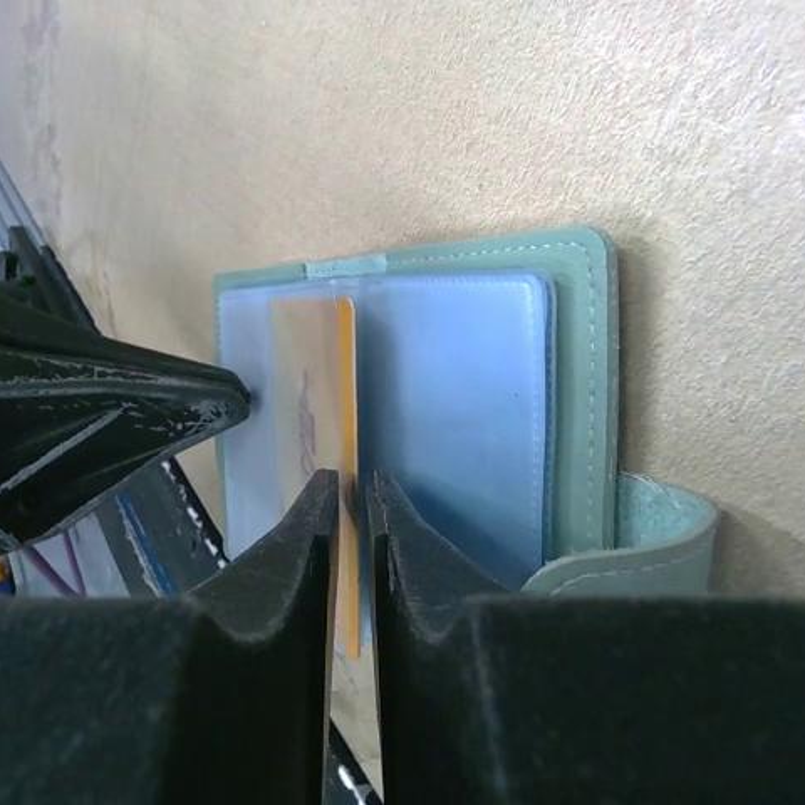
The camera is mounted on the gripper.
Q1. Tell me the sideways offset of the orange-gold card @ <314, 331> relative to the end effector.
A1. left: 0.010 m

Q2. Depth estimate for the orange-gold card @ <314, 331>, please.
A2. 0.169 m

